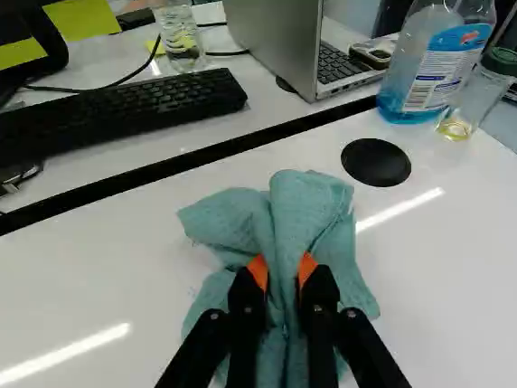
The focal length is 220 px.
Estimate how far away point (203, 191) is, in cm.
26.4
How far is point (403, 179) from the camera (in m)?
0.27
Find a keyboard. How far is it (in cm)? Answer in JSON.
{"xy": [82, 128], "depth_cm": 26.9}
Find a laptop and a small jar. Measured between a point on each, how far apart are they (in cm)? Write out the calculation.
Laptop: pixel (299, 42), depth ≈ 29.1 cm
Small jar: pixel (501, 65), depth ≈ 22.6 cm
Gap across the image ≈ 22.9 cm
Depth gap = 29.1 − 22.6 = 6.5 cm
Distance = √(gap across the image² + depth gap²) = √(22.9² + 6.5²) = 23.8 cm
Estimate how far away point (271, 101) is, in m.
0.35
